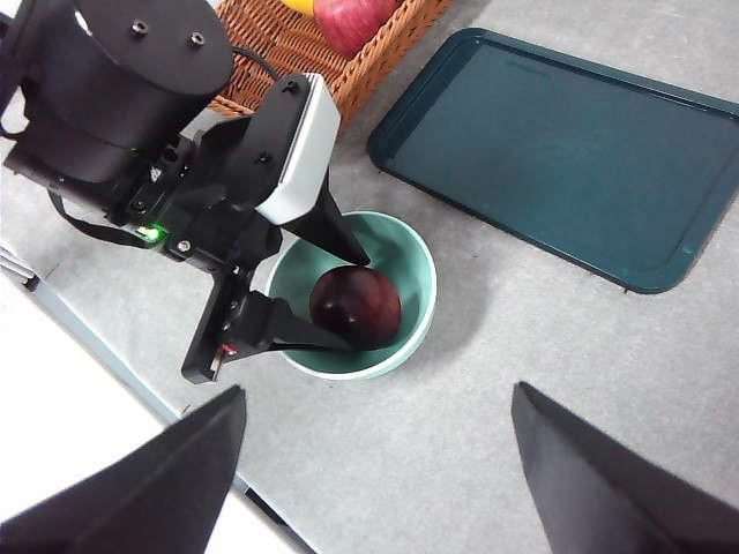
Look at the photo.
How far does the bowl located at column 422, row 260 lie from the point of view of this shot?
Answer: 13.9 in
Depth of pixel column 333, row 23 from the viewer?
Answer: 17.3 in
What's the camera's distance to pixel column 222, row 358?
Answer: 10.6 in
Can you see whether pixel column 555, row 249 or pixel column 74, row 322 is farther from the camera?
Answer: pixel column 74, row 322
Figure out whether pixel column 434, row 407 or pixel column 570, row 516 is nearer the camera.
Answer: pixel column 570, row 516
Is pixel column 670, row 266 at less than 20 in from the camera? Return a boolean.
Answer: true
